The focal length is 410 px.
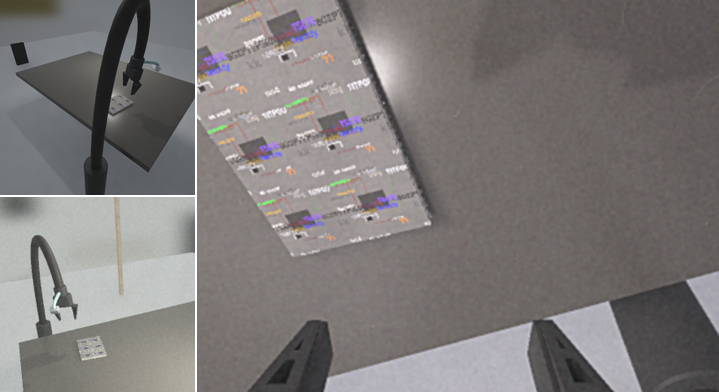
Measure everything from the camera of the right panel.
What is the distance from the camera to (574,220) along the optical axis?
0.31 meters

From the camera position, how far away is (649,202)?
29.9 centimetres

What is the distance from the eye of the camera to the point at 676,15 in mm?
233

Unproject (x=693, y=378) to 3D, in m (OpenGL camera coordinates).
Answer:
(0.209, -0.163, -0.375)

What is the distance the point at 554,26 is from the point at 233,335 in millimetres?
402

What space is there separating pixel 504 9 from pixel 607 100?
8.5cm

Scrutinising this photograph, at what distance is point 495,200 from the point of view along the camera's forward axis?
30.2 centimetres

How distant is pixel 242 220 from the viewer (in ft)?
1.04

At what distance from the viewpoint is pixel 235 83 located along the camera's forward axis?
0.812ft

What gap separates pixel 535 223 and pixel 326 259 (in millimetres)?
175

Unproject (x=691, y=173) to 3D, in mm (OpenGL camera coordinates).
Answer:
(157, 15, -286)

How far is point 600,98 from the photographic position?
0.850 ft

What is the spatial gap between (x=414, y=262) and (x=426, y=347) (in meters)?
0.11

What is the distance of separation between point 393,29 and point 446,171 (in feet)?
0.33

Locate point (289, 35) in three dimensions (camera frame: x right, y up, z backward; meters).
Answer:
(-0.097, 0.093, -0.231)

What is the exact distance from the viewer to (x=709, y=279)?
1.26 m

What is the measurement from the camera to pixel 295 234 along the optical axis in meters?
0.31
